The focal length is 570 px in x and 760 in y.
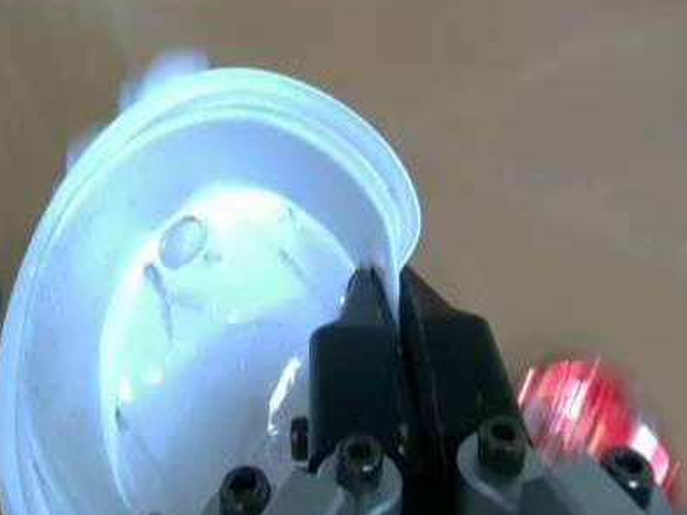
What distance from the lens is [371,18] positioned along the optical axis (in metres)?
0.392

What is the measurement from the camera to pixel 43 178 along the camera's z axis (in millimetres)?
299

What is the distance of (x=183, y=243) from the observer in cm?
15.0

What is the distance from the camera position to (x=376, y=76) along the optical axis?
367 mm

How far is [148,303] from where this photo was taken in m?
0.148

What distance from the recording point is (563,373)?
270 millimetres

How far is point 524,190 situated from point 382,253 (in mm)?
222

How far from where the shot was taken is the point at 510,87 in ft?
1.243

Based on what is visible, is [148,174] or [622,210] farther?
[622,210]

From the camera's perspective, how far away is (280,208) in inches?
5.95

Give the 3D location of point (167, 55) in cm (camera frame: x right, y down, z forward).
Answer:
(-10.8, -9.3, 35.2)

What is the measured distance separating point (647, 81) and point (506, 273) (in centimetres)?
18.0

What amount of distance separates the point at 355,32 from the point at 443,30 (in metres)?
0.062

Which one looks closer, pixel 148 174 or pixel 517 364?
pixel 148 174

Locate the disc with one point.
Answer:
(192, 401)

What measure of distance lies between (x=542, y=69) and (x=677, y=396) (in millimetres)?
184

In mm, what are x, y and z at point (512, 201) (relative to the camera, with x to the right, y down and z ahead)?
(98, -24, 334)

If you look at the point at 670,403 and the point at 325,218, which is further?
the point at 670,403
